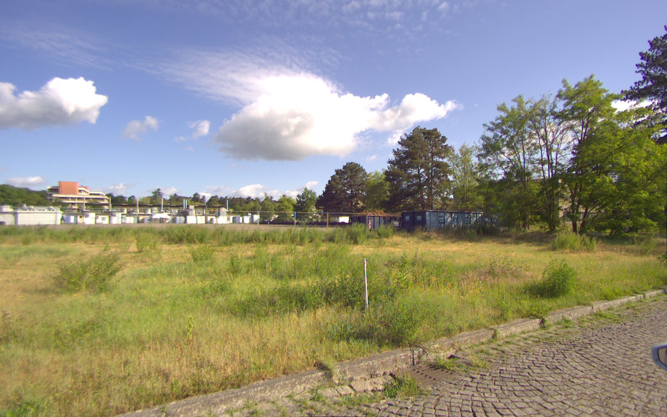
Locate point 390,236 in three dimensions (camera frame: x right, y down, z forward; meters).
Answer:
(3.09, 1.41, 19.43)

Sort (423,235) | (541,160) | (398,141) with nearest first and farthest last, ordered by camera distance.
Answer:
(423,235), (541,160), (398,141)

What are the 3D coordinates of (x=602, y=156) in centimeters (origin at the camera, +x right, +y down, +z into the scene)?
(1603, -318, 2060)

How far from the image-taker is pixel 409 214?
2510cm

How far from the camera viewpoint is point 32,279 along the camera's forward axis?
291 inches

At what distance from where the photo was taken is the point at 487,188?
1007 inches

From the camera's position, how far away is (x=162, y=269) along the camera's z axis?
840 centimetres

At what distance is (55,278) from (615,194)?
2501 centimetres

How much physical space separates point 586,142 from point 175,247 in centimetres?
2391

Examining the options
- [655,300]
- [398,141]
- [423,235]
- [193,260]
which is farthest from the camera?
[398,141]

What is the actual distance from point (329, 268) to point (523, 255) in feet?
24.4

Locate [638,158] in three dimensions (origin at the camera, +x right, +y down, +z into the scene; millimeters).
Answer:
(17109, -2860, 19370)

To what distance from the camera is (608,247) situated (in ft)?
49.1

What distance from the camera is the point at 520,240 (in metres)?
17.2

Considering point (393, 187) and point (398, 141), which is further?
point (398, 141)

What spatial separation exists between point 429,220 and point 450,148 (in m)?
39.2

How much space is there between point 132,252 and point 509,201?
26019 mm

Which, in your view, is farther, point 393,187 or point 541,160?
point 393,187

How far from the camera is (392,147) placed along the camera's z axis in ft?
212

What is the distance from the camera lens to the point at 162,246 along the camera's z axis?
1402cm

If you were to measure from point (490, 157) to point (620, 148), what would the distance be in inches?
293

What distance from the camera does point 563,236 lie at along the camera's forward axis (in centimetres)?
1562

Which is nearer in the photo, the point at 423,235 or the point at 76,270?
the point at 76,270
